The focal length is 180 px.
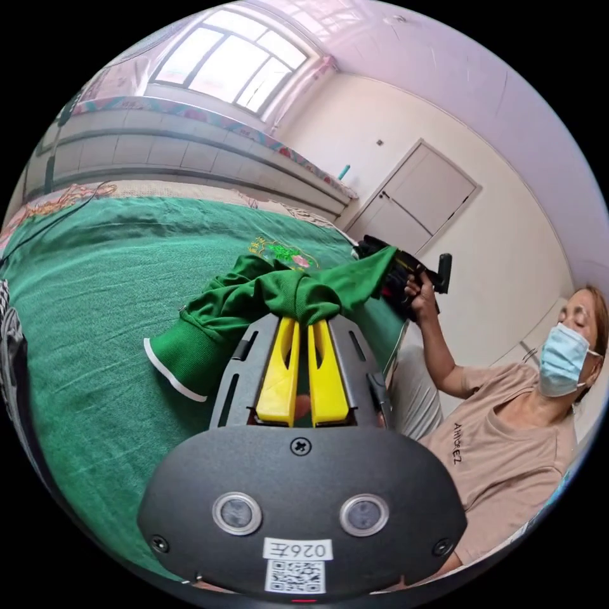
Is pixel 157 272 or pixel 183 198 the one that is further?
pixel 183 198

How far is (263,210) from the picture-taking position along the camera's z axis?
1077mm

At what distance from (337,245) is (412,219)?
9.611 ft

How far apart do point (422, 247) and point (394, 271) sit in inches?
112.52

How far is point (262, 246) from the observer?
821 mm

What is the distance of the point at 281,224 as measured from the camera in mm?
1089

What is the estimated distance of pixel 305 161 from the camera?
2055 mm

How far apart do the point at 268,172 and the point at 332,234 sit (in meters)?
1.352

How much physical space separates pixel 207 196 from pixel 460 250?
4.298 metres

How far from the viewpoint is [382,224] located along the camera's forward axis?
3.544 m

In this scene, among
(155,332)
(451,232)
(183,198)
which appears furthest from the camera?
(451,232)

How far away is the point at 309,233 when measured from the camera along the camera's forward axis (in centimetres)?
126.6

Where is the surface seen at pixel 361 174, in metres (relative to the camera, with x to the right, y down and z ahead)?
(1.252, -3.165, 3.329)

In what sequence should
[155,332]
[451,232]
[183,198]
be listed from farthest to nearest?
[451,232]
[183,198]
[155,332]

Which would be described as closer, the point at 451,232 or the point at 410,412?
the point at 410,412

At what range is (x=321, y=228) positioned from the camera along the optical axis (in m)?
1.530

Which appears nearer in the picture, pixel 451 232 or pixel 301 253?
pixel 301 253

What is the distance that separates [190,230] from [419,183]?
4.337 metres

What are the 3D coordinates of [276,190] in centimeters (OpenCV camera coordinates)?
(-46.0, -178.3, 227.3)

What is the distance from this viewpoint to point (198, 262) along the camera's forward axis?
1.740ft

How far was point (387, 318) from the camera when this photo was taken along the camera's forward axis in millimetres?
1132

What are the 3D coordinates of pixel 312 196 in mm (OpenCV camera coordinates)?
(92, -2075, 2866)

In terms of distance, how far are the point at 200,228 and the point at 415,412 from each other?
1.352m
